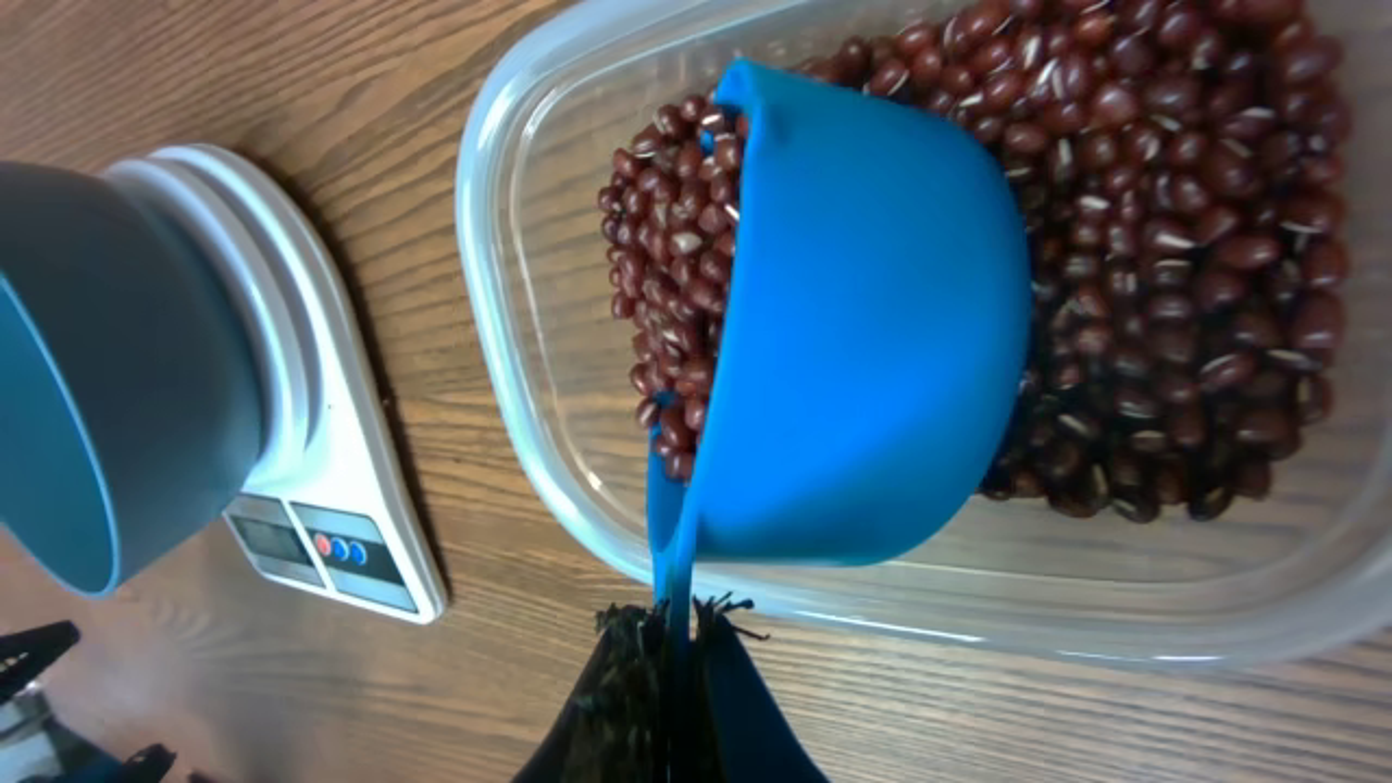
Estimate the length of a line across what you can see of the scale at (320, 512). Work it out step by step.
Real span ≈ 21.6 cm
Opposite edges: (195, 147), (356, 604)
Span in the image = √((356 − 195)² + (604 − 147)²) = 485 px
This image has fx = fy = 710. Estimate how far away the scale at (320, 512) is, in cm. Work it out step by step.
Distance from the camera = focal length × real span ÷ span in the image = 710 × 21.6 ÷ 485 = 31.6 cm
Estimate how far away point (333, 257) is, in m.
0.288
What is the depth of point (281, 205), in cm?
27.1
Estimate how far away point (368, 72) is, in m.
0.246
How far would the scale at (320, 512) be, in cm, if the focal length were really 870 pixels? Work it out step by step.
Distance from the camera = focal length × real span ÷ span in the image = 870 × 21.6 ÷ 485 = 38.7 cm
